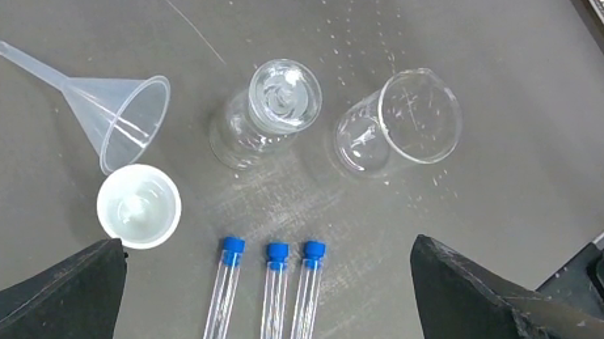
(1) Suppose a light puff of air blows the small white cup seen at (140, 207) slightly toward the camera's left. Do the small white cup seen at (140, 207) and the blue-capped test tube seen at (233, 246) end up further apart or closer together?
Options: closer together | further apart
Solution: further apart
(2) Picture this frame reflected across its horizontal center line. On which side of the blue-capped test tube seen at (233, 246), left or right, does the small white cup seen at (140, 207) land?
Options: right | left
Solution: left
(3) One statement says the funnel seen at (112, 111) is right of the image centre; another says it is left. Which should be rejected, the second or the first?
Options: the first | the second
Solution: the first
